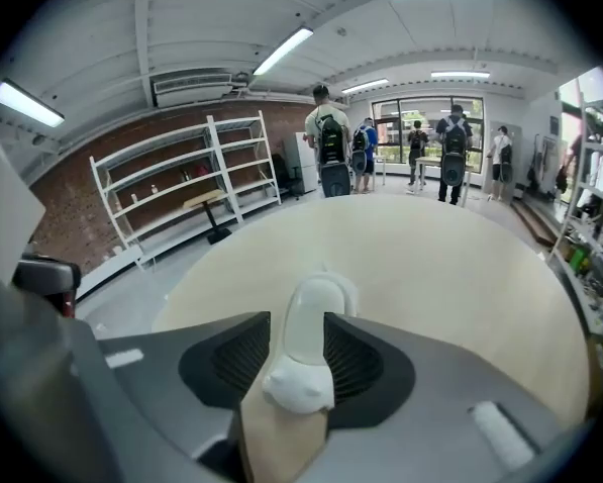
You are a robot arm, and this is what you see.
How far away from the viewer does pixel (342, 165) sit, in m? 1.42
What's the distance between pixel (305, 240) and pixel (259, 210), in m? 2.87
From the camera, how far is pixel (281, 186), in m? 3.35
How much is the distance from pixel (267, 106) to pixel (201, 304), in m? 4.21
